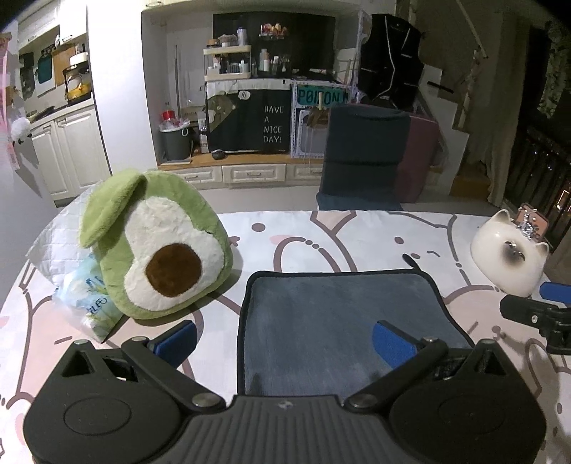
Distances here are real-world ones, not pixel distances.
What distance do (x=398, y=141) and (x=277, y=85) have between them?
40.21 inches

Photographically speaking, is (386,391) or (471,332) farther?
(471,332)

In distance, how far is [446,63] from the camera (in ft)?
4.37

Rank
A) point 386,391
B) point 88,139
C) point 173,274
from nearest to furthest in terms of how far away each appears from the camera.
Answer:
point 386,391, point 173,274, point 88,139

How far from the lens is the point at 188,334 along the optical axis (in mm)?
126

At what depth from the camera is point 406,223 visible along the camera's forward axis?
1.659ft

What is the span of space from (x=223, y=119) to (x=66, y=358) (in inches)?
78.10

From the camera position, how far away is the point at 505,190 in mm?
2110

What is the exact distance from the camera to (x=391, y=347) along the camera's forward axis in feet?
0.39

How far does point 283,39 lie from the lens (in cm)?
136.8

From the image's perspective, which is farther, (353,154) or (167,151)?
(167,151)

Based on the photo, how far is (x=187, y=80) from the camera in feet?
5.62

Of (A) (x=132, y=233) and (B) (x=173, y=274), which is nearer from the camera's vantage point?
(A) (x=132, y=233)

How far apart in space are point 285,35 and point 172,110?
40.63 inches

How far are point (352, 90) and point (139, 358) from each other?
6.526ft

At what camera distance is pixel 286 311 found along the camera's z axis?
33.2cm

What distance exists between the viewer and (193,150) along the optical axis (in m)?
1.92

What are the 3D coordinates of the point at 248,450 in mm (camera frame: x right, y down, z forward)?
(-7, 38, 43)

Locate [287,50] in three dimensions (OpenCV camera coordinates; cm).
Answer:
(1.9, -146.9, 143.4)

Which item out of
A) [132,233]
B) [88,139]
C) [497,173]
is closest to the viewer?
[132,233]

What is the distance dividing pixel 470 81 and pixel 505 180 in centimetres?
118.9

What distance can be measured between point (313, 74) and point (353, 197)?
1.26m

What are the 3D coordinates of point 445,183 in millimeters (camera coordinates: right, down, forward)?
(1536, -731, 2133)
